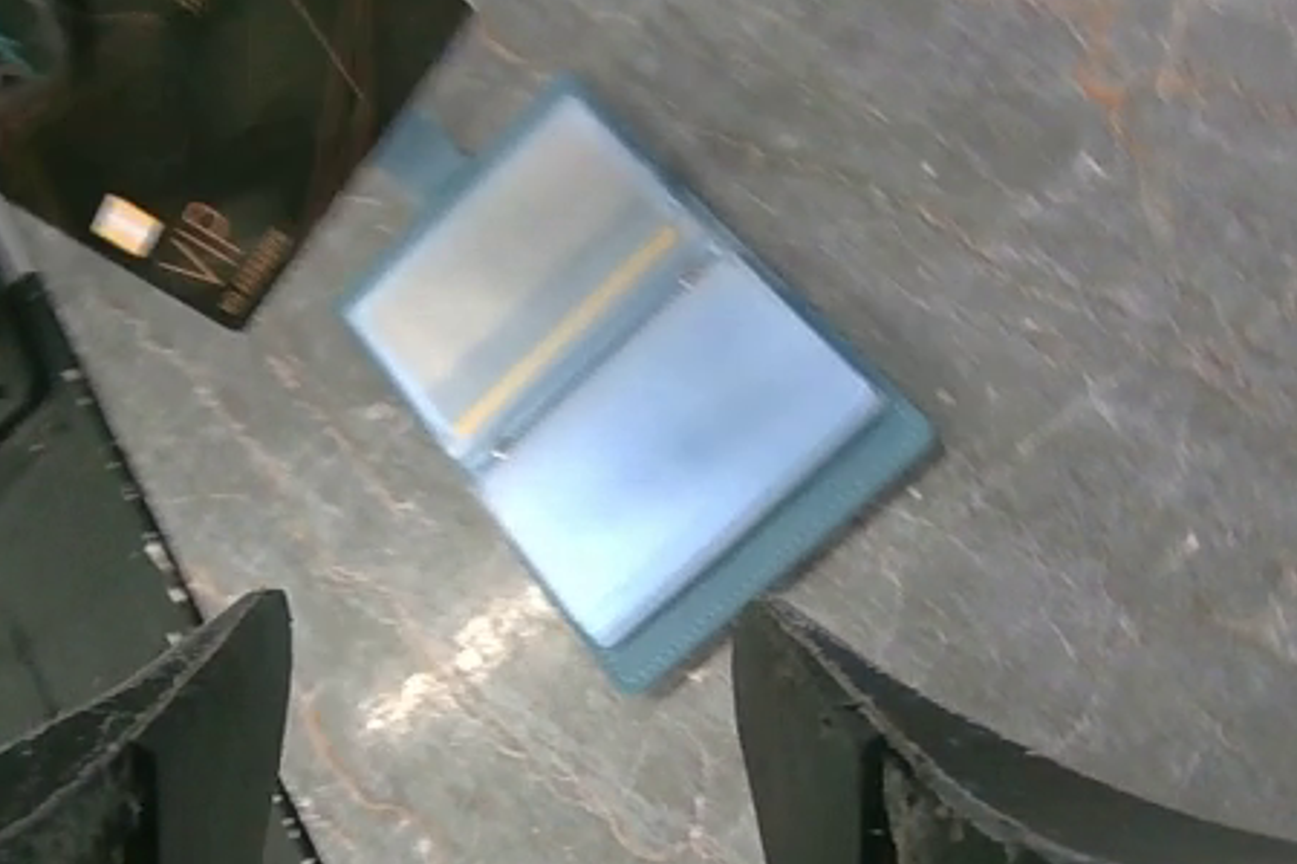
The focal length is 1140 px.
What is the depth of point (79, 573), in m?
0.38
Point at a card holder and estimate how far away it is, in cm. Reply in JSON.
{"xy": [665, 434], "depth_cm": 30.3}
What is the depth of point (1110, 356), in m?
0.28
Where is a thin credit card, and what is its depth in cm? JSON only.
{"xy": [261, 33], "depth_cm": 16.2}
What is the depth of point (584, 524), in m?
0.31
